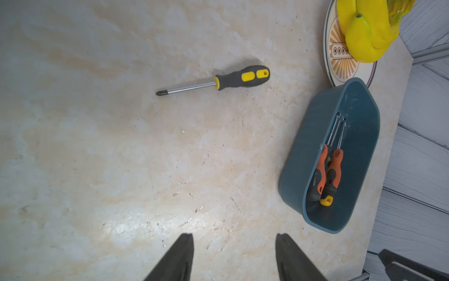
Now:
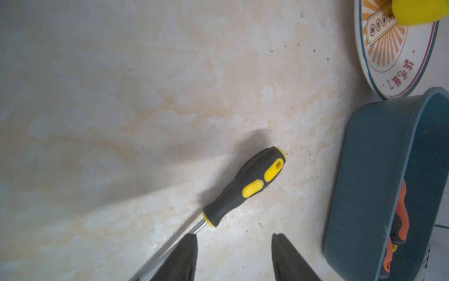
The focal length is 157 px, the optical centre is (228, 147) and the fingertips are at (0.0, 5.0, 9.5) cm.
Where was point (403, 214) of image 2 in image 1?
[338, 169]
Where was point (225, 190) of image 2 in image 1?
[230, 73]
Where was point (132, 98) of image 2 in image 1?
out of view
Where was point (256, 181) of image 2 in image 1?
[251, 72]
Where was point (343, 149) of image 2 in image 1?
[307, 114]
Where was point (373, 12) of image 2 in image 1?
[337, 41]
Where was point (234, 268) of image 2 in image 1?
[217, 141]
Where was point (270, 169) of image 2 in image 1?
[260, 71]
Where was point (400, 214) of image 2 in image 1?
[335, 169]
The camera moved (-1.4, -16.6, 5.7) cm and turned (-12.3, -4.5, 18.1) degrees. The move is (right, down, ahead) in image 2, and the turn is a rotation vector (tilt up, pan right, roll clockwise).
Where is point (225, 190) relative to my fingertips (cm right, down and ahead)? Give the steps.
Match in image 1: (230, 73)
Lens distortion: small
Corrected for the turn = (230, 73) rotated by (12.3, 4.5, -18.1) degrees = (211, 29)
Disparity in y = 29 − 190 = -161 px
Pixels from centre = 29 − 147 = -118 px
Depth = (focal length × move down − pixels from centre × move ahead) / disparity = (157 × (-16.6) − (-118) × 5.7) / (-161) = (-2606.2 − (-672.6)) / (-161) = -1933.6 / (-161) = 12.0 cm
Right of the camera ≈ -0.3 cm
Down from the camera ≈ 3.1 cm
Offset = (right, down, depth) − fingertips = (-0.3, 3.1, 12.0) − (0.0, 5.0, 9.5) = (-0.3, -1.9, 2.5) cm
Between the fingers? no
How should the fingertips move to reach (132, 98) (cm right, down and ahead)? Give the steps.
Match in image 1: out of view, so can't triangulate
Estimated depth ≈ 9.8 cm
Right of the camera ≈ -6.0 cm
Down from the camera ≈ -2.9 cm
Offset = (right, down, depth) − fingertips = (-6.0, -2.9, 9.8) − (0.0, 5.0, 9.5) = (-6.0, -7.9, 0.3) cm
Between the fingers? no
